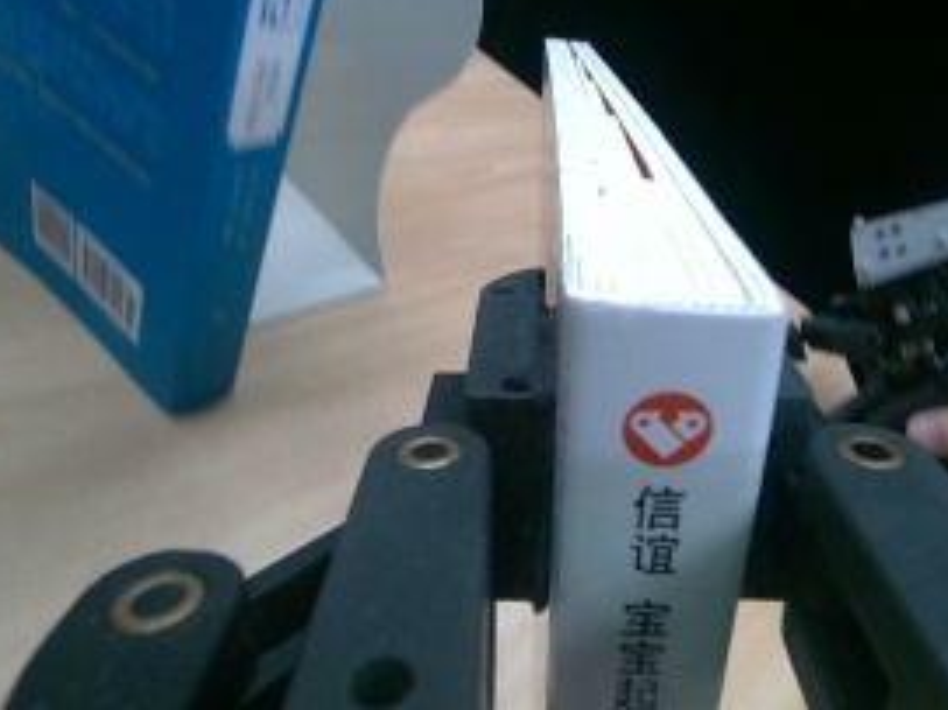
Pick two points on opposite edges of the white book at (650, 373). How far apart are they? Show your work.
Physical span ~ 1.9 cm
Edges: (563, 374), (779, 373)
Apparent span = sqrt((779 - 563)**2 + (374 - 373)**2) = 216 px
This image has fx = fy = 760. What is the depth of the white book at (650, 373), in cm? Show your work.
Depth = focal length * physical span / apparent span = 760 * 1.9 / 216 = 6.7 cm
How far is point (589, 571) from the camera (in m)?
0.074
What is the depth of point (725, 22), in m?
1.223
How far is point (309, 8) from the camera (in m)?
0.206
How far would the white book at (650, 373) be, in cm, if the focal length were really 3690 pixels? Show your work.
Depth = focal length * physical span / apparent span = 3690 * 1.9 / 216 = 32.5 cm
